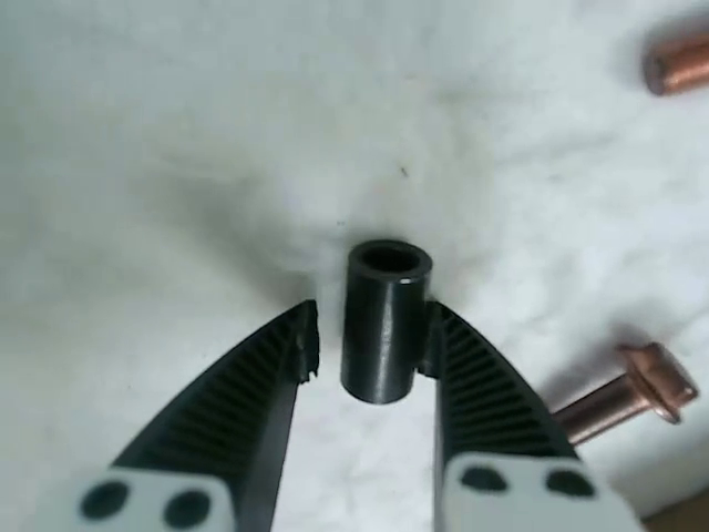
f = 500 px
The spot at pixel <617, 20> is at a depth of 4.3 inches.
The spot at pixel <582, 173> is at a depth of 4.9 inches.
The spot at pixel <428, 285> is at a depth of 4.8 inches.
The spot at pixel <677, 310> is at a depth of 5.4 inches.
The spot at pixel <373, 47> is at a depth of 4.3 inches.
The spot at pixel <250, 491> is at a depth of 3.3 inches.
